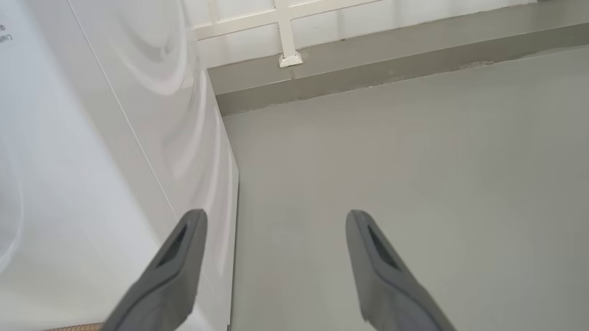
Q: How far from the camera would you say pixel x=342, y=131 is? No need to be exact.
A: About 93 centimetres from the camera.
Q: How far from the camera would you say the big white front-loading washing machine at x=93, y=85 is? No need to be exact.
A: About 26 centimetres from the camera.
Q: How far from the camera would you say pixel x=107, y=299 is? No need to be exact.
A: About 37 centimetres from the camera.
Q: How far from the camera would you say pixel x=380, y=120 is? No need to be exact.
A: About 95 centimetres from the camera.
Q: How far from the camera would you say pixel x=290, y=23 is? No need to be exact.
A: About 113 centimetres from the camera.
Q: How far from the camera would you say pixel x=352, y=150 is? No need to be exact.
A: About 85 centimetres from the camera.
